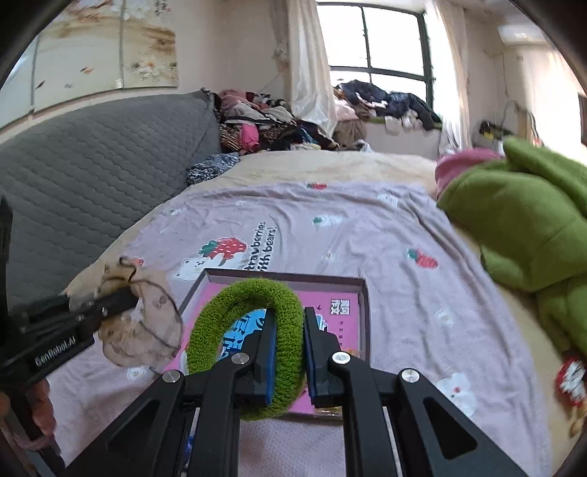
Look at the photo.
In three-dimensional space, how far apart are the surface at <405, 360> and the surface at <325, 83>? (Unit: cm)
241.4 centimetres

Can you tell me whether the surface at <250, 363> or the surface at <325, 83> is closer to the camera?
the surface at <250, 363>

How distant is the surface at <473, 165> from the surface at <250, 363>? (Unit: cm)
71.3 centimetres

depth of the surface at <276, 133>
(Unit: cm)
158.3 centimetres

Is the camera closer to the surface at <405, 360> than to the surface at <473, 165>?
yes

